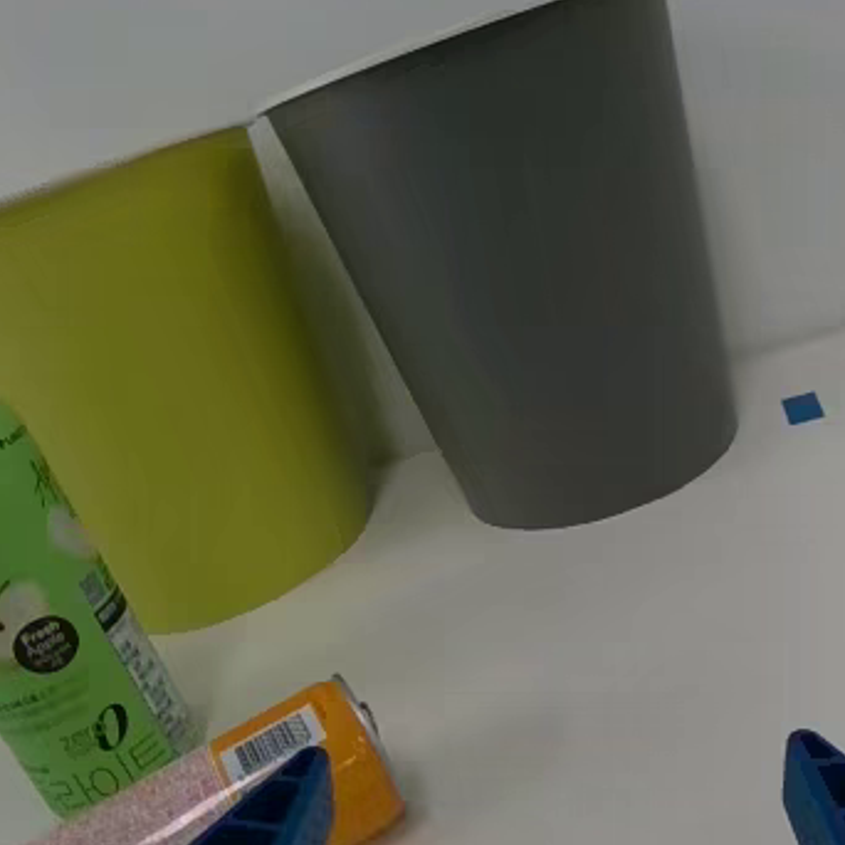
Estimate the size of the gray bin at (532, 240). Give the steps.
Actual span ≈ 22.6 cm
Edges: (460, 32), (624, 508)
Span in pixels = √((624 - 460)² + (508 - 32)²) = 503 px
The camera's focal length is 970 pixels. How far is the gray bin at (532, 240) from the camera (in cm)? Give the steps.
Depth = focal length × actual span / span in pixels = 970 × 22.6 / 503 = 43.6 cm
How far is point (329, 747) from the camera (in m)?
0.298
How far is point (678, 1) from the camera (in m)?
0.533
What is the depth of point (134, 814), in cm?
29.0
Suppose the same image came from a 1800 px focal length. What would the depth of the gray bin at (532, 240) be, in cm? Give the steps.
Depth = focal length × actual span / span in pixels = 1800 × 22.6 / 503 = 80.9 cm
